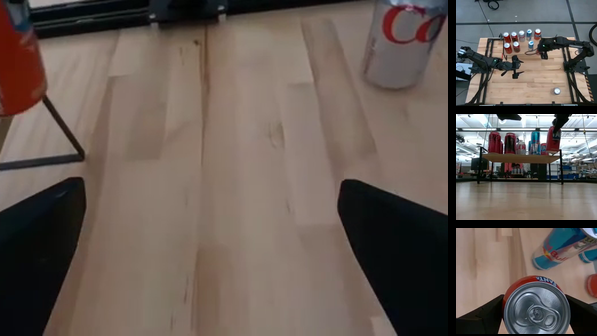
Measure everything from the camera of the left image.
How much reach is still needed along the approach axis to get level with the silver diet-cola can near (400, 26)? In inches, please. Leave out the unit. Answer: 11.0
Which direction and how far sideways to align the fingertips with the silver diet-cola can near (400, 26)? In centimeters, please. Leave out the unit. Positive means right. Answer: 20.4
